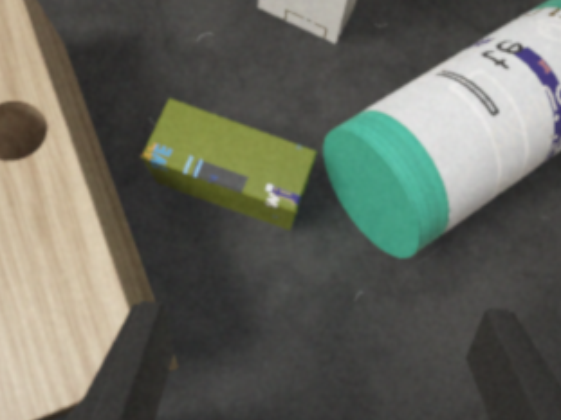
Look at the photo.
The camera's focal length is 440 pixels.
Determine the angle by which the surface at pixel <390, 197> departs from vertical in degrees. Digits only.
0
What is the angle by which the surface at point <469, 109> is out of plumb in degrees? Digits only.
87
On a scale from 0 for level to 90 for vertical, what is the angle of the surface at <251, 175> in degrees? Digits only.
0
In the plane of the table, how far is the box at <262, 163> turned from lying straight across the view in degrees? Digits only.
19
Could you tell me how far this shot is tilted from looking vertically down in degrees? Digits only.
19
